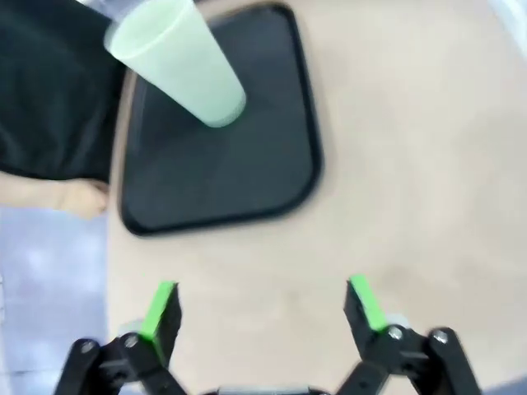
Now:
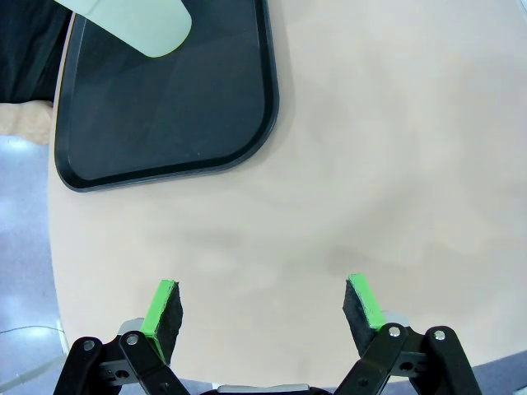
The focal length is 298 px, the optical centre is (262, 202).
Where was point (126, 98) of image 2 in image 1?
[186, 159]
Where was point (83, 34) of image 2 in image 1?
[144, 102]
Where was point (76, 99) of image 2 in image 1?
[138, 157]
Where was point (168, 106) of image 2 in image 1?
[225, 166]
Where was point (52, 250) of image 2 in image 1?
[107, 290]
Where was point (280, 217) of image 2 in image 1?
[323, 259]
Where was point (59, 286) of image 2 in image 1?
[111, 323]
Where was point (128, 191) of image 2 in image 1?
[187, 239]
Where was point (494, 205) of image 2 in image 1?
[511, 234]
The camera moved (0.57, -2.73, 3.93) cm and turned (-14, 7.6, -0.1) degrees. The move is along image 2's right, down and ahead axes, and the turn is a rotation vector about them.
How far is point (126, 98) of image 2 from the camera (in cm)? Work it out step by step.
Match in image 1: (186, 159)
Lens distortion: too large to triangulate
Depth ≈ 28.0 cm
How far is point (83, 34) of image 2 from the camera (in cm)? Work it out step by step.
Match in image 1: (144, 102)
Lens distortion: too large to triangulate
Depth ≈ 30.6 cm
